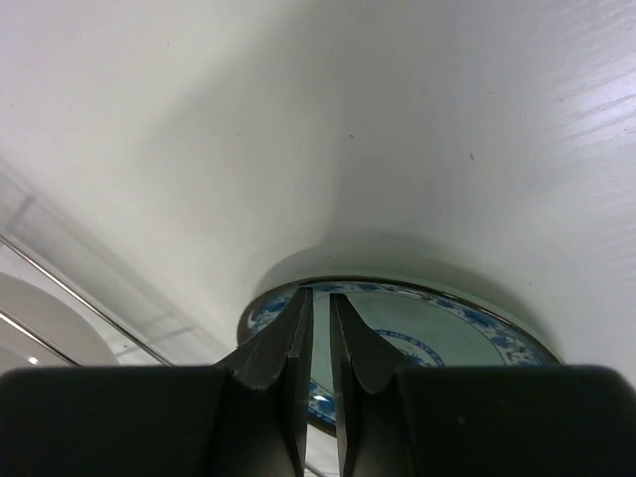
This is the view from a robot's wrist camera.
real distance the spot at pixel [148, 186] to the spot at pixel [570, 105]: 147 millimetres.
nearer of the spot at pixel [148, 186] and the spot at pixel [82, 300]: The spot at pixel [148, 186].
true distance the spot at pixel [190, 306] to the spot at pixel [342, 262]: 103 millimetres.
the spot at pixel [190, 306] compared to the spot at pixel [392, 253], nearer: The spot at pixel [392, 253].
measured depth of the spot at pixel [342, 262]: 152 millimetres.
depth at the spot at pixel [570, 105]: 94 millimetres.
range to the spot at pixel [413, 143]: 113 millimetres.
